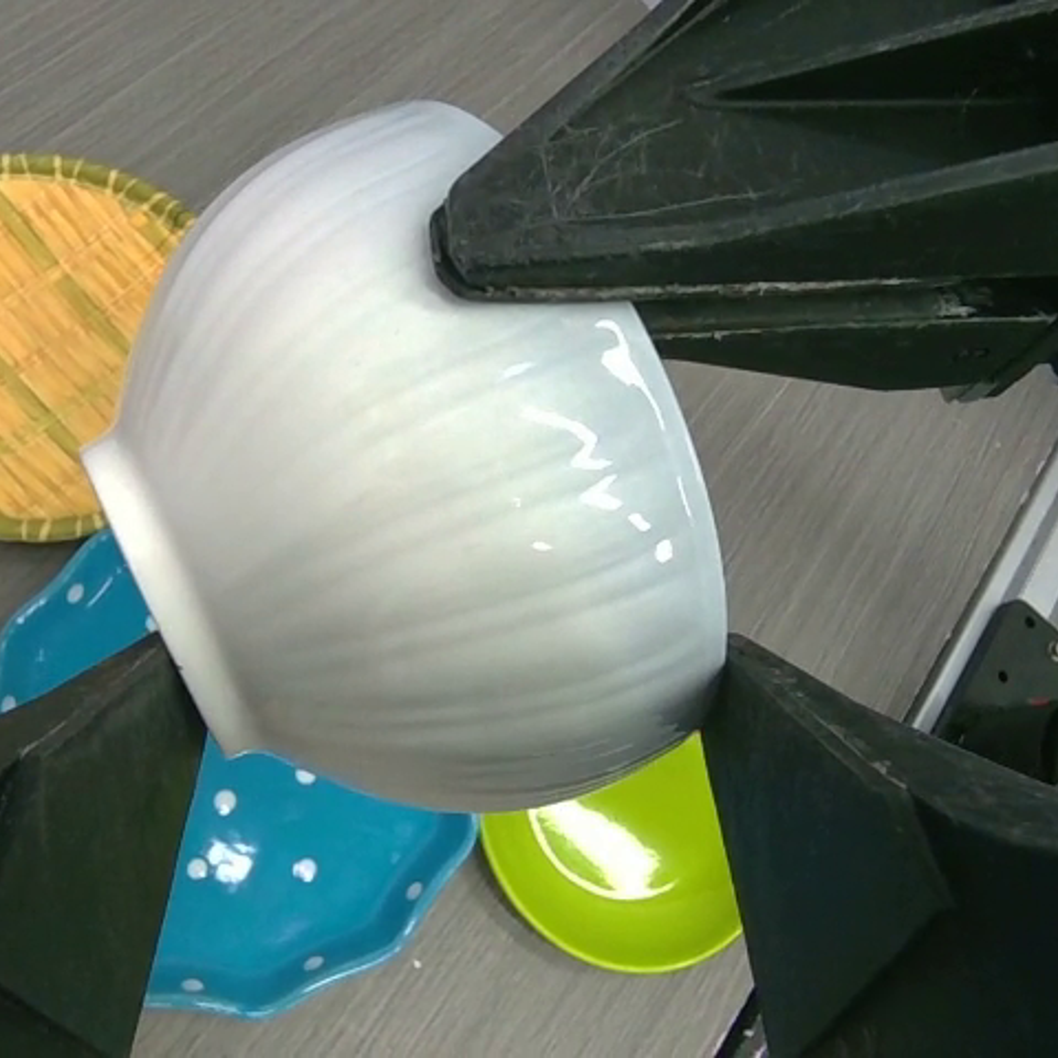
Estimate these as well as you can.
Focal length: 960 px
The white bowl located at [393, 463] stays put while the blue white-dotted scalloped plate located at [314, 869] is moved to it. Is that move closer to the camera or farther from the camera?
Closer.
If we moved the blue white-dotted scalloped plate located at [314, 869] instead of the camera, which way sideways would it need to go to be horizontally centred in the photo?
Right.
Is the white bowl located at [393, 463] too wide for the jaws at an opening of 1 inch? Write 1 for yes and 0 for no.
1
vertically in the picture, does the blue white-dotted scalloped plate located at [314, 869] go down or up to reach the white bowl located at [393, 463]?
Up.
